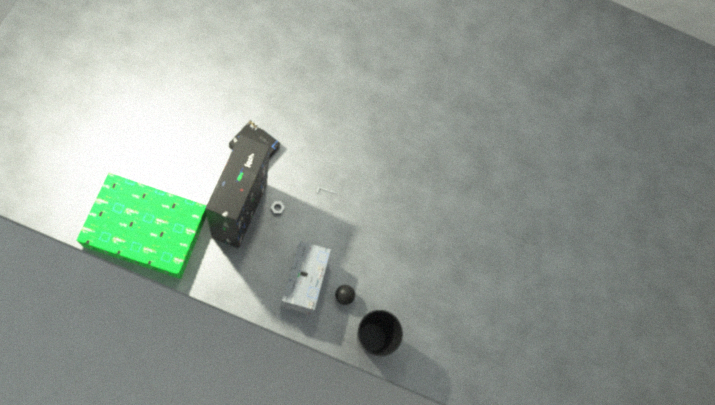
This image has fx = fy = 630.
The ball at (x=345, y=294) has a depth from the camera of one hundred thirty centimetres.
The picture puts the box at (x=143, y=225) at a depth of one hundred twenty-seven centimetres.
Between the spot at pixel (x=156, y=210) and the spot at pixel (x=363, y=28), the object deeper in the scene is the spot at pixel (x=363, y=28).
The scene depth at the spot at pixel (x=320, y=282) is one hundred twenty-seven centimetres.
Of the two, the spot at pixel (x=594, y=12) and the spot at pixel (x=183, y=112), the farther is the spot at pixel (x=594, y=12).
